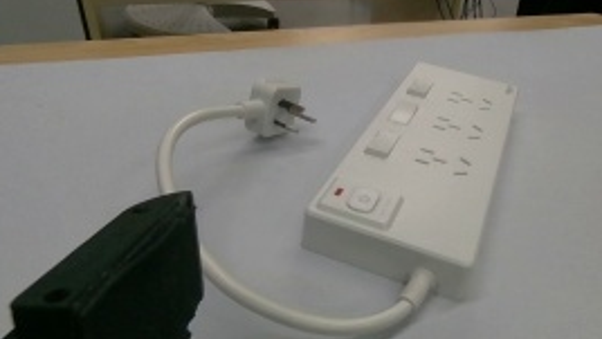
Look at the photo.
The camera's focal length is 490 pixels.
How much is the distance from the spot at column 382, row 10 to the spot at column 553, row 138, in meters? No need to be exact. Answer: About 1.90 m.
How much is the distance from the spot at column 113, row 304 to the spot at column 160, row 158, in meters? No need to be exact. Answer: About 0.17 m.
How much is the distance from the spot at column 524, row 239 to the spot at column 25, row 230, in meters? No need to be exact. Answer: About 0.27 m.
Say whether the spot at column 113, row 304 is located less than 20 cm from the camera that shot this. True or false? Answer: True.
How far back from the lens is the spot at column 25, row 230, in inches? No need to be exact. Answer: About 10 in.
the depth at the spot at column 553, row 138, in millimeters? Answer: About 354 mm.
